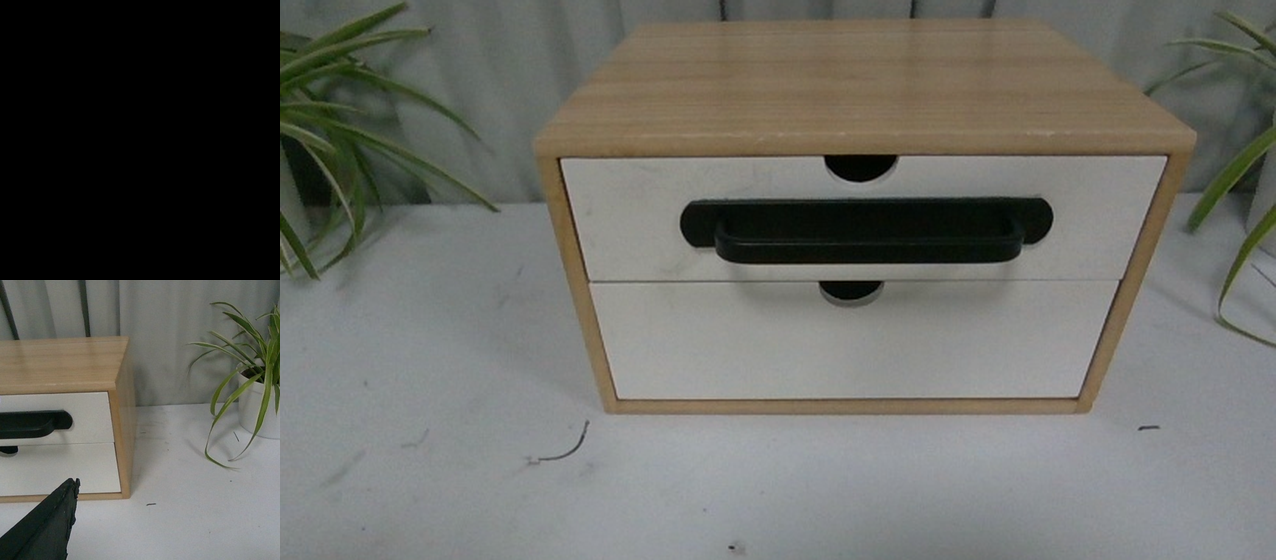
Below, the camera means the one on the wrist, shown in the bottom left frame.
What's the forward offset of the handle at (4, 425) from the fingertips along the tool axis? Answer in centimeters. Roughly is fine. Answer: 20 cm
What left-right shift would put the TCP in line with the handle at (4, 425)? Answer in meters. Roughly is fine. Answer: left: 0.20 m
